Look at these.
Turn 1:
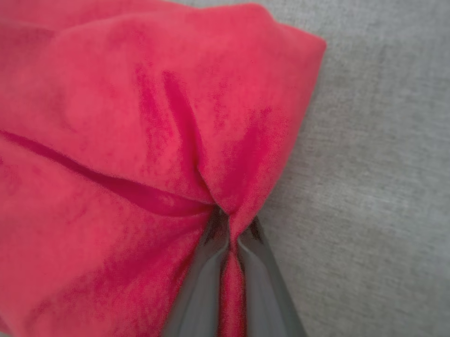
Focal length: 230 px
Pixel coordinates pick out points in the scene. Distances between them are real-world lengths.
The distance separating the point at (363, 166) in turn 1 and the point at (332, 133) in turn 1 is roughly 18 millimetres.
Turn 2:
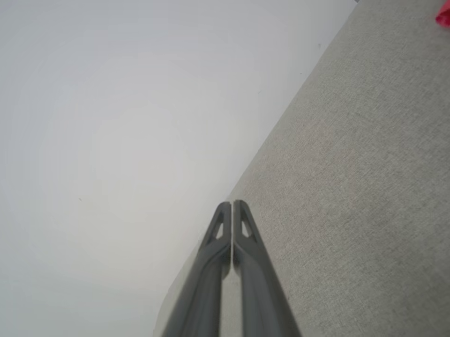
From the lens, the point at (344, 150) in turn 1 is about 91 millimetres away.
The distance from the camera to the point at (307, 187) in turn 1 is 94 millimetres.
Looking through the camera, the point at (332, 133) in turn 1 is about 93 millimetres away.
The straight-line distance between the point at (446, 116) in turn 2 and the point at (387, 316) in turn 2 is 139 millimetres.
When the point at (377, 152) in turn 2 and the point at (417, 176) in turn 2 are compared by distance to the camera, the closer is the point at (417, 176) in turn 2.
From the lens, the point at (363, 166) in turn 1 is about 89 millimetres away.
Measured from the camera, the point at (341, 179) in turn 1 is 91 millimetres away.
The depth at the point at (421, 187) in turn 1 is 83 millimetres.
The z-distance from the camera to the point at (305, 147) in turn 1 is 94 millimetres.
